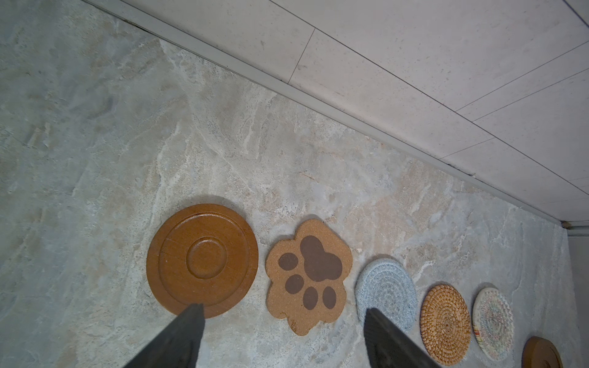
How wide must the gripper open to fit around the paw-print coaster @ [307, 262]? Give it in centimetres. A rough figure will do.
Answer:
The estimated width of the paw-print coaster @ [307, 262] is 12 centimetres.
